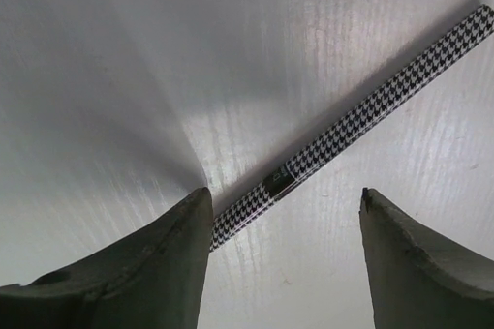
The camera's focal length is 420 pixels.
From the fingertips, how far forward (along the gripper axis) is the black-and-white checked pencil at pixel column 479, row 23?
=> About 37 millimeters, forward only.
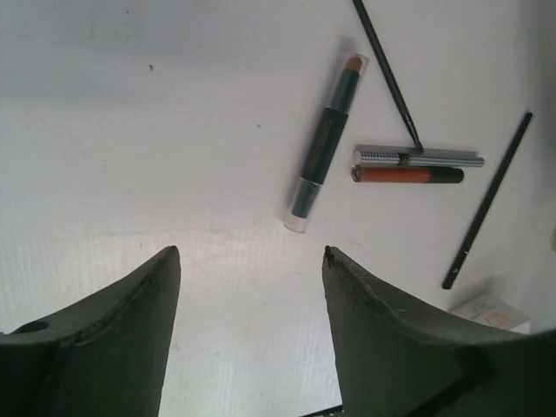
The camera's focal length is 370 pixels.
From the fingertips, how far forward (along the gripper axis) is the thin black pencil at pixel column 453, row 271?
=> About 100 millimeters, forward only.
